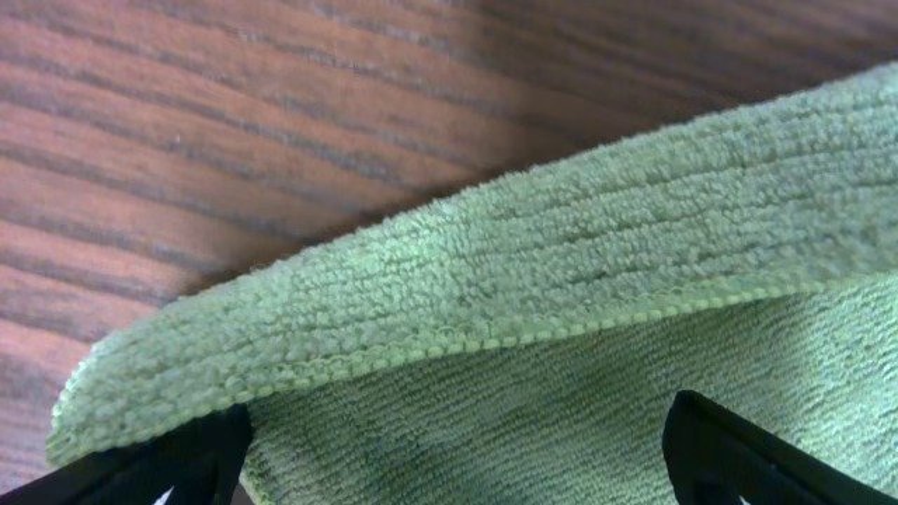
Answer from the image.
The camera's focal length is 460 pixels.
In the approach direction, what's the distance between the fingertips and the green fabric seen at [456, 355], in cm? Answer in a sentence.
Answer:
The approach-axis offset between the TCP and the green fabric is 0.7 cm.
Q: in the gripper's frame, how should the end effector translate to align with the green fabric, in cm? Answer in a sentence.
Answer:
You point straight at the green fabric after moving 0.2 cm right and 1.0 cm up.
